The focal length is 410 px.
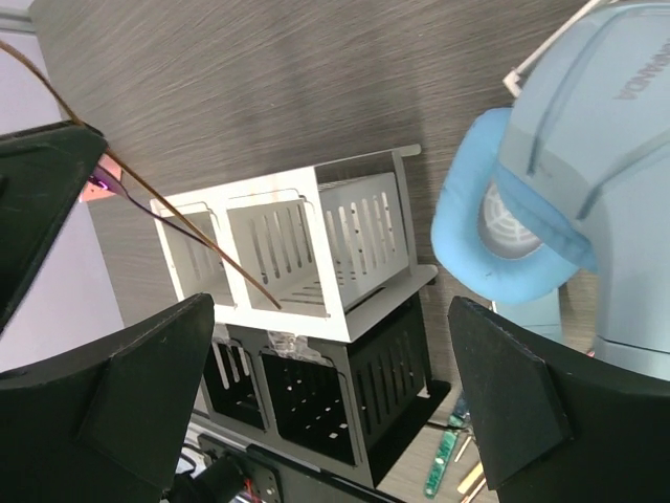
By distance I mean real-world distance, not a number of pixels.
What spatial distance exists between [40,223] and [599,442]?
183 millimetres

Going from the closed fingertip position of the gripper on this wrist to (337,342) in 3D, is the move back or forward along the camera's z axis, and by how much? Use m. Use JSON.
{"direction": "forward", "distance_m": 0.110}

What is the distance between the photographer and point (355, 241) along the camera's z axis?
0.905ft

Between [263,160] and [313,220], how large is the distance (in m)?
0.220

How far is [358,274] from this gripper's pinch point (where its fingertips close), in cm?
13.0

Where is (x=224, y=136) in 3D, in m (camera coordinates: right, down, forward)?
(-0.126, -0.128, 0.460)

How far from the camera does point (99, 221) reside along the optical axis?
0.729 metres

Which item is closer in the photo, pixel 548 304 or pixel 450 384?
pixel 548 304

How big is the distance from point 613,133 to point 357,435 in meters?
0.222

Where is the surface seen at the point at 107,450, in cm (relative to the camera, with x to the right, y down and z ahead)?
(-4.6, 4.0, 8.1)

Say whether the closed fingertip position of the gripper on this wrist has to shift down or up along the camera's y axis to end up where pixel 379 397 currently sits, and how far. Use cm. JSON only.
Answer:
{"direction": "down", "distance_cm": 8.8}

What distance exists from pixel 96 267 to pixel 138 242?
0.591 ft

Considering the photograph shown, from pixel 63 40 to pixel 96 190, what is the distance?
241 mm

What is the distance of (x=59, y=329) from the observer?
725 millimetres

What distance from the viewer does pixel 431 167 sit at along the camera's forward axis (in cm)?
32.2

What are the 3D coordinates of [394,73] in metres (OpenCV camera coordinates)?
(0.045, -0.138, 0.319)

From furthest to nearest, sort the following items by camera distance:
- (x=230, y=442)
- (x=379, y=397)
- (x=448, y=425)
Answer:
(x=230, y=442), (x=448, y=425), (x=379, y=397)

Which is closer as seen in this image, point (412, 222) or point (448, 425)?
point (412, 222)

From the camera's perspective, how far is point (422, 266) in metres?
0.353

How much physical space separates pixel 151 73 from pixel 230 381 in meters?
0.392

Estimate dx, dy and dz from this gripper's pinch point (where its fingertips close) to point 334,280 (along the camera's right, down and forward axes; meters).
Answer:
(0.002, -0.001, 0.093)

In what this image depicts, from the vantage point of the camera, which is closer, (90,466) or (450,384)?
(90,466)

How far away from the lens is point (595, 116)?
13.1cm

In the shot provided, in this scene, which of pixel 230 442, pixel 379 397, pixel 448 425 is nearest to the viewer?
pixel 379 397

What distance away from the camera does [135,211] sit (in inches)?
25.05

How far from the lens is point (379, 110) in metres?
0.335

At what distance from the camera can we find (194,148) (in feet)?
1.642
